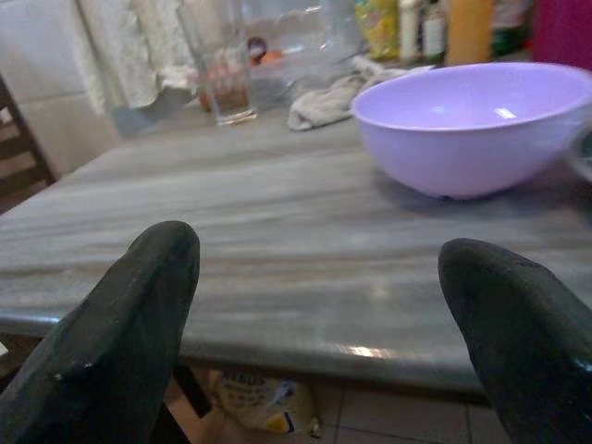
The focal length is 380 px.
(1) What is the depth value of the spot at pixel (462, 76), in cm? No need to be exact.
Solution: 29 centimeters.
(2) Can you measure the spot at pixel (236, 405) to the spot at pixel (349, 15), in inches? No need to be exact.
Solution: 33 inches.
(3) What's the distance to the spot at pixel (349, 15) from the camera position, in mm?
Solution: 647 millimeters.
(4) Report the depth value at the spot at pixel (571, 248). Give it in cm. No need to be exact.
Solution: 19 centimeters.
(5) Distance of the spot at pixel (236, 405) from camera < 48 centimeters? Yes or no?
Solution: No.
